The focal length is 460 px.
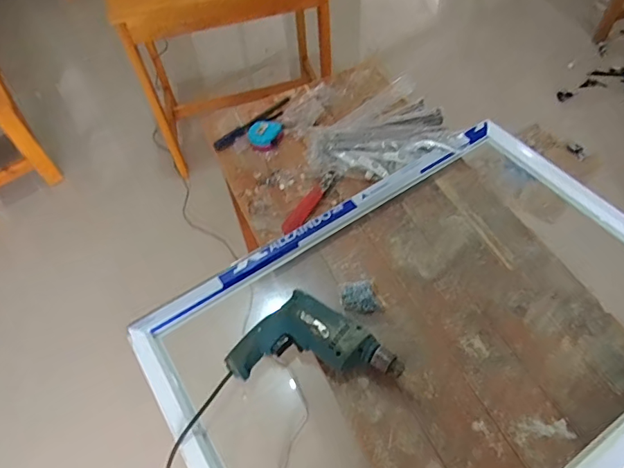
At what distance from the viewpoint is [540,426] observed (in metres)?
0.66

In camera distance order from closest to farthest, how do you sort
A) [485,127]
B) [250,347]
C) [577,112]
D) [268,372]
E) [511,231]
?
[250,347], [511,231], [485,127], [268,372], [577,112]

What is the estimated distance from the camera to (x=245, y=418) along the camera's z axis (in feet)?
4.36

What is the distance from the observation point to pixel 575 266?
1615mm

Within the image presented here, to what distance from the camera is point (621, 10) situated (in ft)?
6.58

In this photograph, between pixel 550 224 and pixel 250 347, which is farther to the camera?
pixel 550 224

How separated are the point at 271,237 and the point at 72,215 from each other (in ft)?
5.24

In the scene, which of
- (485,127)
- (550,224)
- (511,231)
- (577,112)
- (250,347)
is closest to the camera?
(250,347)

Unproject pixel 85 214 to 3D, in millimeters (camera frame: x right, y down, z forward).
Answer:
(-1048, -89, 2111)

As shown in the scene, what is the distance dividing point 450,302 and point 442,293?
2.1cm

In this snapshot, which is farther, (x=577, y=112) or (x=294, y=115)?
(x=577, y=112)

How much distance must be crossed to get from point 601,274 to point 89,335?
1996mm

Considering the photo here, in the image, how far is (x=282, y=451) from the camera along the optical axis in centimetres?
126.5

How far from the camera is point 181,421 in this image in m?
0.67

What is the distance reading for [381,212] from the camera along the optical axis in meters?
0.90

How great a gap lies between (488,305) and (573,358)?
0.14 m

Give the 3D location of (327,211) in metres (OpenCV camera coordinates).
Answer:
(0.030, -0.043, 0.864)

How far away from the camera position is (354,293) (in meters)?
0.76

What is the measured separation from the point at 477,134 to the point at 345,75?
0.39m

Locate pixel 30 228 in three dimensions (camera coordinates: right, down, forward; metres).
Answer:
(-1.273, -0.024, 2.059)

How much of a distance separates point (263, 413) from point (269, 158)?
0.80 m

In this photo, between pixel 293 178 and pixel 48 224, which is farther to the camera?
pixel 48 224

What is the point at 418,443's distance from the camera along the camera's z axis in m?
0.67
